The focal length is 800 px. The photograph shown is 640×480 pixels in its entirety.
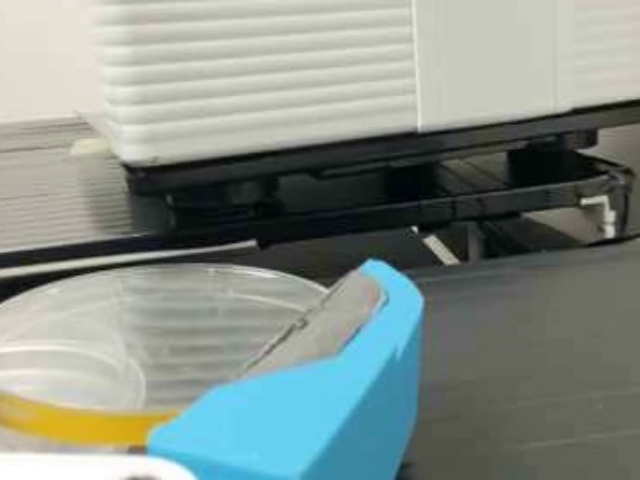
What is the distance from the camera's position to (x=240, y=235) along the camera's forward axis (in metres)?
0.385

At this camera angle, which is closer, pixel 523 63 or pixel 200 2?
pixel 200 2

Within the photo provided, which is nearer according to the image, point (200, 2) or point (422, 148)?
point (200, 2)

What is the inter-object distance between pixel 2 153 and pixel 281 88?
14.60 inches

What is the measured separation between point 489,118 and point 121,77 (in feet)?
0.507

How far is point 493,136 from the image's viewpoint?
37.4cm

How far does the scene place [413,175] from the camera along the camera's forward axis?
1.398ft

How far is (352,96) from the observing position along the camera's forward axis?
325 millimetres

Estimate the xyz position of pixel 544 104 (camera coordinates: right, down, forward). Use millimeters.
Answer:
(102, -62, 354)

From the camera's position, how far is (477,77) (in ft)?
1.109

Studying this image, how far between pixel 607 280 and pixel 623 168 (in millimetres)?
175

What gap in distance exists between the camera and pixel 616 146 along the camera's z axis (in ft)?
1.642

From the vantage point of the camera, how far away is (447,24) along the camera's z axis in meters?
0.326

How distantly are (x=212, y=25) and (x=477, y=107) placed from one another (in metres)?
0.119

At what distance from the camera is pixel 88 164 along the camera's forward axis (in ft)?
1.801

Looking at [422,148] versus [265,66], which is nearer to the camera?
[265,66]

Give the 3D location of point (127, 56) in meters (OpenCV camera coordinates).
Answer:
(-0.070, -0.067, 0.297)

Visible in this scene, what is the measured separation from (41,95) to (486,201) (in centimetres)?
66.3

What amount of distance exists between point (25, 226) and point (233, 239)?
105 mm

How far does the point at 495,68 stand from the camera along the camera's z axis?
1.114 ft

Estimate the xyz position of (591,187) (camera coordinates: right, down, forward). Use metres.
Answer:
(0.135, -0.026, 0.390)
